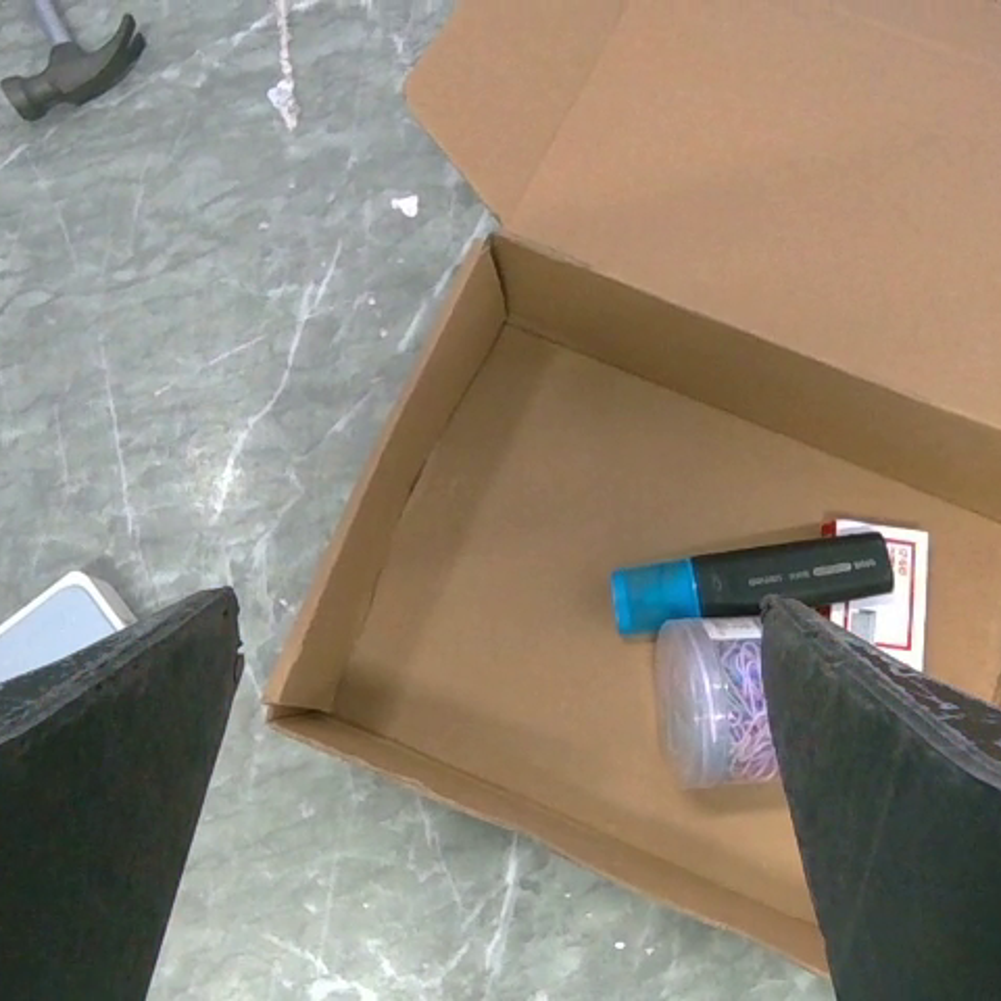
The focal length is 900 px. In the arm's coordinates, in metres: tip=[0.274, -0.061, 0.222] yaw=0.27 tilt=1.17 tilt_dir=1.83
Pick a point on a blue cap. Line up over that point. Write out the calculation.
Blue cap: at (655, 595)
Where the gripper would land: (493, 700)
Gap right in the image ≈ 0.061 m
Gap up in the image ≈ 0.039 m
Image right, in the arm's axes = (cos(yaw), sin(yaw)) = (cos(0.27), sin(0.27)) = (0.964, 0.267)
Image up, in the arm's axes = (-sin(yaw), cos(yaw)) = (-0.267, 0.964)
Move = gap right · image right + gap up · image up = 0.061 · (0.964, 0.267) + 0.039 · (-0.267, 0.964) = (0.048, 0.054) m
Target = tip + move = (0.274, -0.061) + (0.048, 0.054) = (0.322, -0.007) m
Length of the move = √(0.048² + 0.054²) = 0.072 m
Lined up before the move (within 0.02 m)? 0.072 ≥ 0.02, so no
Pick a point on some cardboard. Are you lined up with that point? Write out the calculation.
Cardboard: at (901, 280)
Where the gripper would land: (493, 700)
Gap right in the image ≈ 0.151 m
Gap up in the image ≈ 0.154 m
Image right, in the arm's axes = (cos(yaw), sin(yaw)) = (cos(0.27), sin(0.27)) = (0.964, 0.267)
Image up, in the arm's axes = (-sin(yaw), cos(yaw)) = (-0.267, 0.964)
Move = gap right · image right + gap up · image up = 0.151 · (0.964, 0.267) + 0.154 · (-0.267, 0.964) = (0.104, 0.189) m
Target = tip + move = (0.274, -0.061) + (0.104, 0.189) = (0.378, 0.128) m
Length of the move = √(0.104² + 0.189²) = 0.216 m
Lined up (within 0.02 m)? 0.216 ≥ 0.02, so no
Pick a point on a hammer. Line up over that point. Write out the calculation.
Hammer: at (78, 74)
Where the gripper would land: (493, 700)
Gap right in the image ≈ -0.191 m
Gap up in the image ≈ 0.267 m
Image right, in the arm's axes = (cos(yaw), sin(yaw)) = (cos(0.27), sin(0.27)) = (0.964, 0.267)
Image up, in the arm's axes = (-sin(yaw), cos(yaw)) = (-0.267, 0.964)
Move = gap right · image right + gap up · image up = -0.191 · (0.964, 0.267) + 0.267 · (-0.267, 0.964) = (-0.255, 0.206) m
Target = tip + move = (0.274, -0.061) + (-0.255, 0.206) = (0.019, 0.145) m
Length of the move = √((-0.255)² + 0.206²) = 0.328 m
Lined up before the move (within 0.02 m)? 0.328 ≥ 0.02, so no
